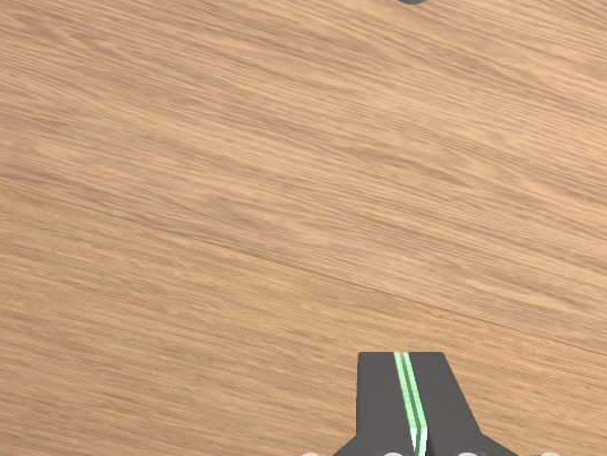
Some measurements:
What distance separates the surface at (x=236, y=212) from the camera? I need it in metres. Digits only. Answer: 0.462
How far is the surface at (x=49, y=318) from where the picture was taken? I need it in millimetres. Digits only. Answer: 1274
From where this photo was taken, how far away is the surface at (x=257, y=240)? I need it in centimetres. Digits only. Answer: 47.1
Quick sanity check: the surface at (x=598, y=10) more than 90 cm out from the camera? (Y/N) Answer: N
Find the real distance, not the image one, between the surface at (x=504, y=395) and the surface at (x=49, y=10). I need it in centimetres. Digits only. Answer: 126.1
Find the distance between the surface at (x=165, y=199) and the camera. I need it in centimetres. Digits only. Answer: 46.1
